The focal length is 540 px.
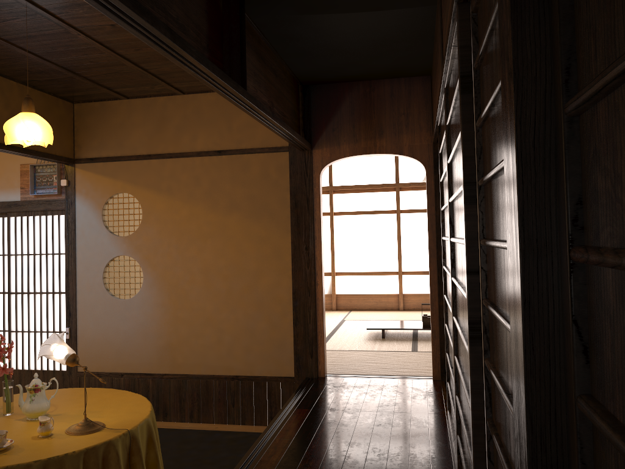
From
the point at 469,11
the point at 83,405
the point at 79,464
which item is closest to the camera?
the point at 469,11

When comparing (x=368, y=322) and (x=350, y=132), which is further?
(x=368, y=322)

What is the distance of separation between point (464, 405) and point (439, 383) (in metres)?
2.25

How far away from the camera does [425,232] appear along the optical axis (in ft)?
42.2

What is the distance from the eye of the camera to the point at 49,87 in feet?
15.6

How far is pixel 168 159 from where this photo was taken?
5078 millimetres

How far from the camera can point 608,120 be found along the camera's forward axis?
23.9 inches

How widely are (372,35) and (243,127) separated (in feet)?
5.55

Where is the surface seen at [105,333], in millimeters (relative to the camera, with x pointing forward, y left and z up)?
(5152, 1967, -1088)

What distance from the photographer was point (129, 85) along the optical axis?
15.6 feet

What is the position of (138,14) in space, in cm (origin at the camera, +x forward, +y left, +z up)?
(184, 59, 69)

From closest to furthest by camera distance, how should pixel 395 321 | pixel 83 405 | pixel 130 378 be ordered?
pixel 83 405
pixel 130 378
pixel 395 321

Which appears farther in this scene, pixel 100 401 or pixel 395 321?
pixel 395 321

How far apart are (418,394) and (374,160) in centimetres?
945

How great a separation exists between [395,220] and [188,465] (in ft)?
31.4

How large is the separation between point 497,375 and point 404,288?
37.6 ft

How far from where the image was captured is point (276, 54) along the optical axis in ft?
13.2

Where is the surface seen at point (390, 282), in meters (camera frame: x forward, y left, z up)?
(12.86, -1.86, -1.51)

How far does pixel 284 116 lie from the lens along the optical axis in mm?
4240

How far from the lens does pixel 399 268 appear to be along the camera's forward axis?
875 cm

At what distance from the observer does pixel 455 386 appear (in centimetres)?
266

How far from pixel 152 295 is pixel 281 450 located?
243 cm

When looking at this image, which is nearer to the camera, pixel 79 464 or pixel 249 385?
pixel 79 464
